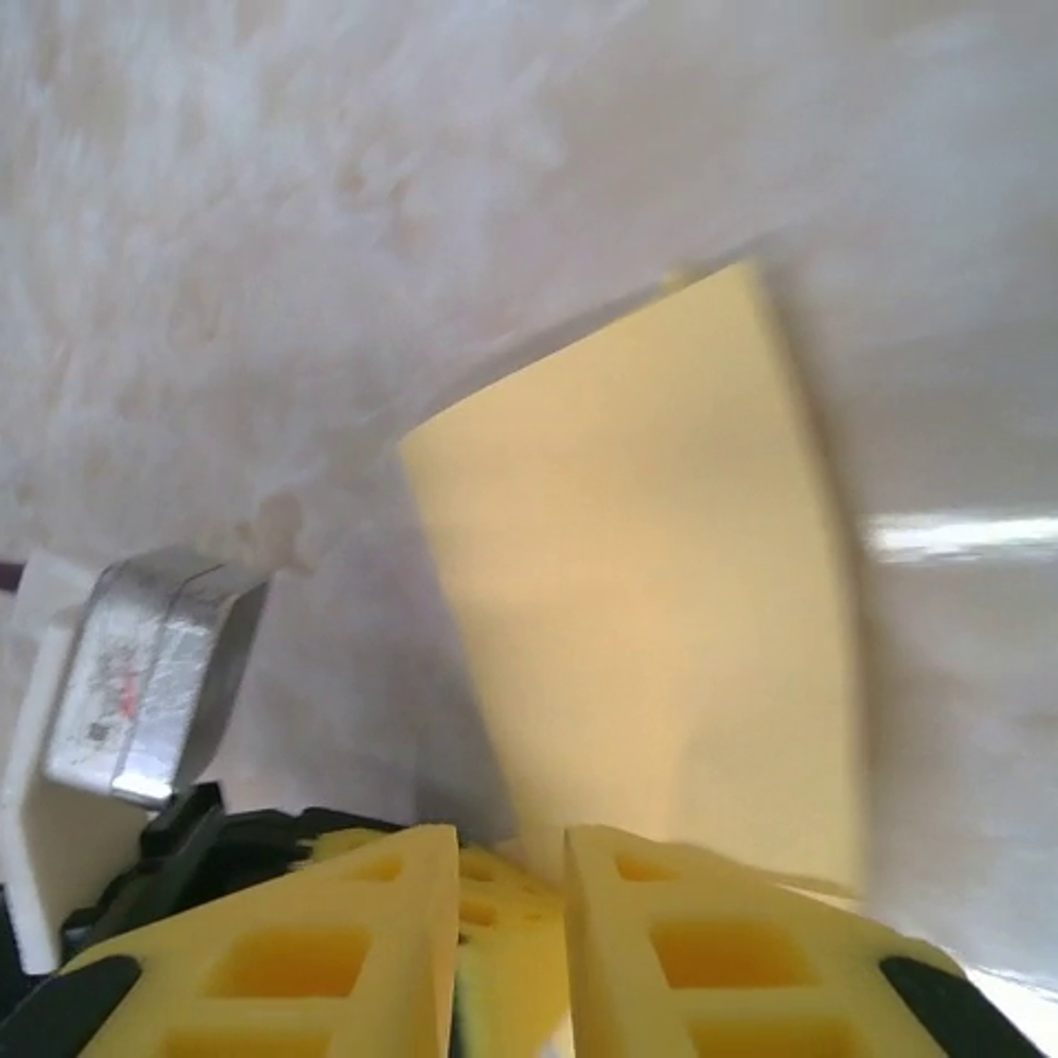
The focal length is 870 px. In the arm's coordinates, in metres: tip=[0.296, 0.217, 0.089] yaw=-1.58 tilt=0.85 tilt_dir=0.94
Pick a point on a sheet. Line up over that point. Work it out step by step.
Sheet: pixel (660, 574)
Going straight down, the gripper lands at: (822, 738)
Error right in the image ~ -0.032 m
Error up in the image ~ 0.029 m
Image right, in the arm's axes = (cos(yaw), sin(yaw)) = (cos(-1.58), sin(-1.58)) = (-0.009, -1.000)
Image up, in the arm's axes = (-sin(yaw), cos(yaw)) = (1.000, -0.009)
Move = error right * image right + error up * image up = -0.032 * (-0.009, -1.000) + 0.029 * (1.000, -0.009) = (0.029, 0.032) m
New position = tip + move = (0.296, 0.217) + (0.029, 0.032) = (0.325, 0.249) m
Distance to move = sqrt(0.029**2 + 0.032**2) = 0.043 m
Lined up before the move (within 0.02 m)? 0.043 >= 0.02, so no
